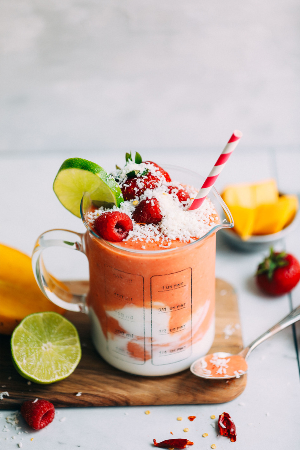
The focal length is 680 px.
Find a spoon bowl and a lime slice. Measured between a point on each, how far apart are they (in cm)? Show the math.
Spoon bowl: pixel (220, 366), depth ≈ 48.2 cm
Lime slice: pixel (85, 182), depth ≈ 44.9 cm
Offset in the image plane ≈ 15.7 cm
Depth offset = 48.2 − 44.9 = 3.3 cm
Distance = √(offset in the image plane² + depth offset²) = √(15.7² + 3.3²) = 16.0 cm
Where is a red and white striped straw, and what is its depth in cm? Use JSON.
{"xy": [216, 170], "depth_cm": 42.8}
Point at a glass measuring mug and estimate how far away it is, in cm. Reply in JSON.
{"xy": [144, 293], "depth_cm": 43.9}
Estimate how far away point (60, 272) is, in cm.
59.6
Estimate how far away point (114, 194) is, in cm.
44.0
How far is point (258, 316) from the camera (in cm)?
54.0
